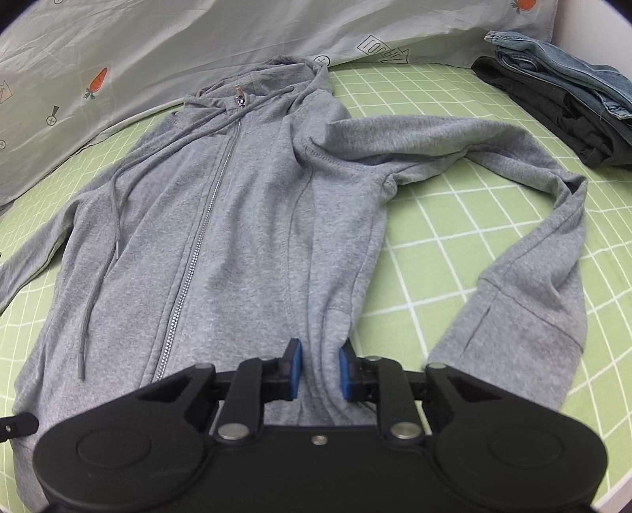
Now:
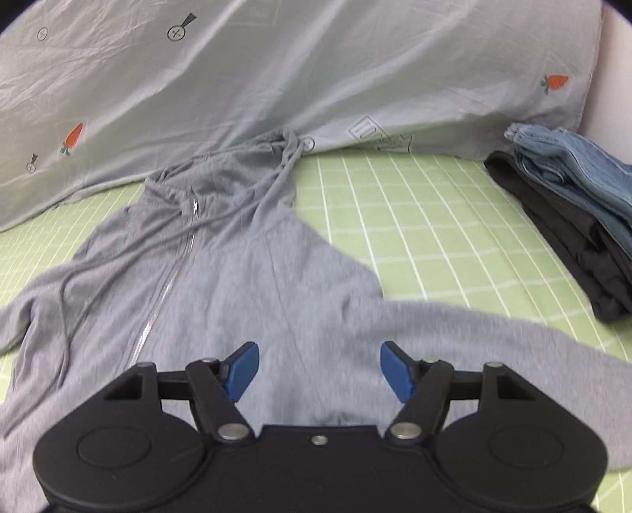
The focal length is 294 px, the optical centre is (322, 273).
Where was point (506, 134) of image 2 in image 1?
[486, 38]
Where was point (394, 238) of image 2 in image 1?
[410, 107]
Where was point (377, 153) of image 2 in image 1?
[381, 65]
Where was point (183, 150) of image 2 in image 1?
[208, 77]
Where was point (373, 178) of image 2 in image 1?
[383, 78]
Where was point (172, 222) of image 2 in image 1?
[218, 116]
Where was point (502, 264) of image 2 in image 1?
hidden
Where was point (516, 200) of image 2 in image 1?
[502, 91]
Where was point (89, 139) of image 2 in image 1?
[115, 79]
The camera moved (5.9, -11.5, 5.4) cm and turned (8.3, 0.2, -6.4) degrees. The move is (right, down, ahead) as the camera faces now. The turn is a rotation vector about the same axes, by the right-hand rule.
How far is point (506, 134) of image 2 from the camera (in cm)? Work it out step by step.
Same point in image 1: (486, 38)
Lens distortion: too large to triangulate
Depth by eye ~ 28.1 cm
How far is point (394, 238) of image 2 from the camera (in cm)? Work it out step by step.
Same point in image 1: (410, 107)
Lens distortion: too large to triangulate
Depth by eye ~ 29.9 cm
